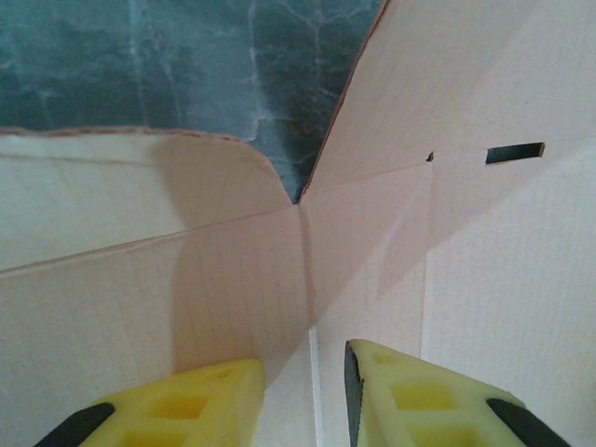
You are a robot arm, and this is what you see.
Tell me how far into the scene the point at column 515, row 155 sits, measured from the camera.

Around 0.106 m.

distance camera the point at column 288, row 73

Its depth is about 0.075 m.

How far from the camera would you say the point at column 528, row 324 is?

Estimated at 0.134 m.

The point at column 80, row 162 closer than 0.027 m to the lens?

No

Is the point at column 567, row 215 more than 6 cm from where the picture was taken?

Yes

